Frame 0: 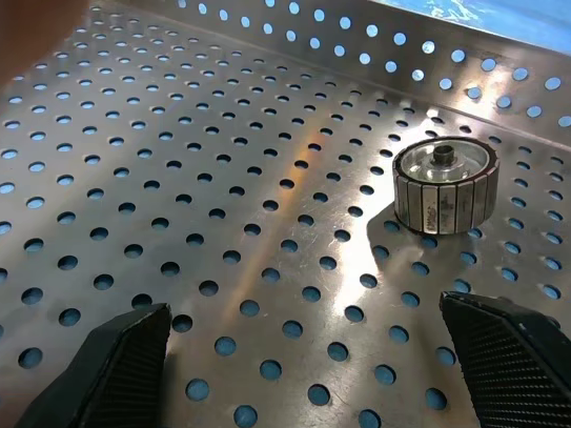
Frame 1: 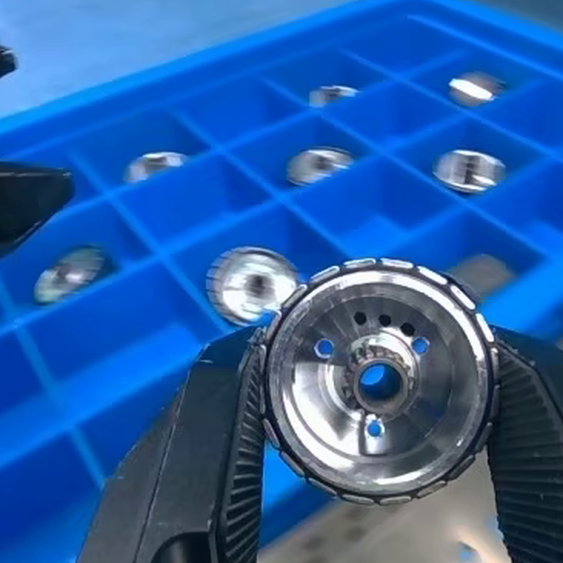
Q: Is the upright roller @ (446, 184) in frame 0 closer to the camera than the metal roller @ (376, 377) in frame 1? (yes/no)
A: no
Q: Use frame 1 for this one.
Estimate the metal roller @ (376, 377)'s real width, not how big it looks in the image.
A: 3.3 cm
